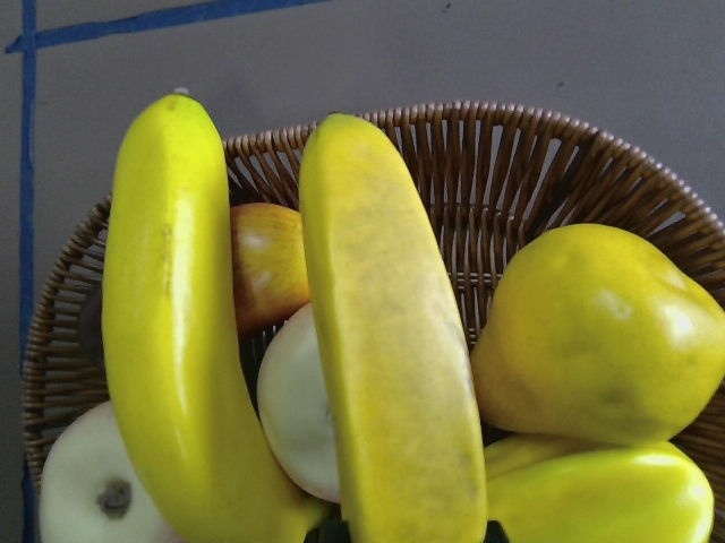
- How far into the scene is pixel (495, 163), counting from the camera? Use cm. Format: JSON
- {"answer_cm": 21.6}
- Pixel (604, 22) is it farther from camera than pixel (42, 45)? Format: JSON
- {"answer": false}
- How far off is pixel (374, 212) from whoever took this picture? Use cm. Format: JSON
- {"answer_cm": 12.6}
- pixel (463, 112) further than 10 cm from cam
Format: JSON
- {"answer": true}
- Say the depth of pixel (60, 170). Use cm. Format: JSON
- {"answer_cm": 30.0}
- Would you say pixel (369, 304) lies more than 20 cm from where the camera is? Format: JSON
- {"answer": false}
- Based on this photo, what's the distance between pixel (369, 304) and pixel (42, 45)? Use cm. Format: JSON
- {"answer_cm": 29.9}
